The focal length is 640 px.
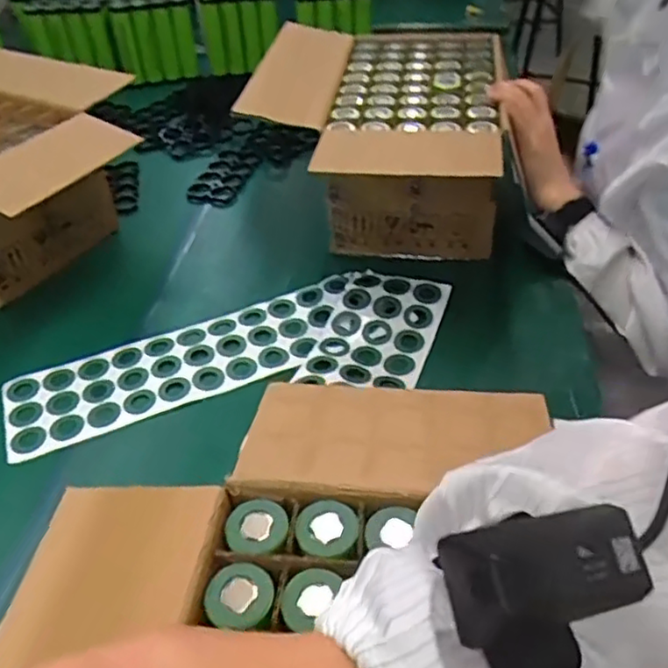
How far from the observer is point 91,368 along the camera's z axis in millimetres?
633

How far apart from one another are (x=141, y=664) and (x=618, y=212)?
24.04 inches

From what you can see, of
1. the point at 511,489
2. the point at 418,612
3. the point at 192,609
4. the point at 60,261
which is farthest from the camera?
the point at 60,261

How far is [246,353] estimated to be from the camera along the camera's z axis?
2.100 feet

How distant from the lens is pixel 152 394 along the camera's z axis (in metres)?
0.60

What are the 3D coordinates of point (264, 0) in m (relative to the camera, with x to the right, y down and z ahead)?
(-0.109, -0.520, 1.003)

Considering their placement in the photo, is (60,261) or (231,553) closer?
(231,553)

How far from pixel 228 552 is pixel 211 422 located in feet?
0.84

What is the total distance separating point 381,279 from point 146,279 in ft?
0.98

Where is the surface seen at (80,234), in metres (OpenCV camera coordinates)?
(-0.297, -0.116, 0.752)

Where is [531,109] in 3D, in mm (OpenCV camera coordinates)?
(208, -236, 676)

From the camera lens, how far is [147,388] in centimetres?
61.2

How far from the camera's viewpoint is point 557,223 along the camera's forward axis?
27.58 inches

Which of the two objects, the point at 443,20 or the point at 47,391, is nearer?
the point at 47,391

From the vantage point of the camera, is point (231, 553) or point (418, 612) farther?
point (231, 553)

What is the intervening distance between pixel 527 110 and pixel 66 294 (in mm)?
571

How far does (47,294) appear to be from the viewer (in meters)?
0.78

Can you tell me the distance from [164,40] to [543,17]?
1.47 meters

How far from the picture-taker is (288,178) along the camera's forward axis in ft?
2.98

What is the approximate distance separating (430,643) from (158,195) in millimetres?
759

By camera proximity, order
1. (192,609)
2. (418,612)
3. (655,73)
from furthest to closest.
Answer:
(655,73) → (192,609) → (418,612)

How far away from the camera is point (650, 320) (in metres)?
0.66

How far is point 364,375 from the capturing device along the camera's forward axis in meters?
0.61
